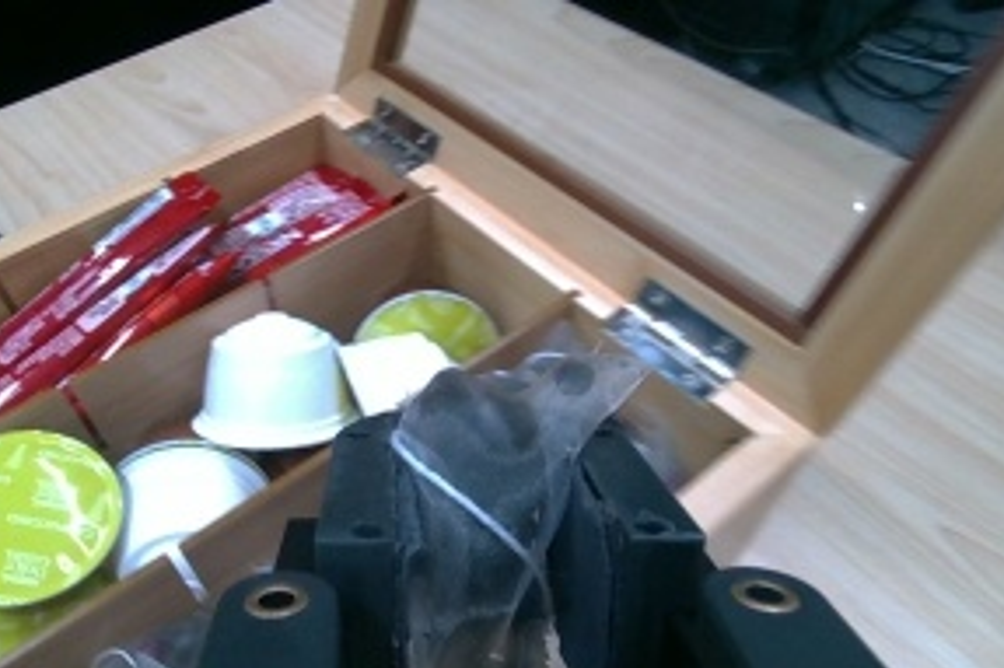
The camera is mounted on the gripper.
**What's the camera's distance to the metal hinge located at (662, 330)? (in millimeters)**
~223 millimeters

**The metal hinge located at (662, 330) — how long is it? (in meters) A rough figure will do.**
~0.04 meters

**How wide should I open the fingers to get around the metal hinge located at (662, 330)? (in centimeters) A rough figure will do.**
~2 centimeters

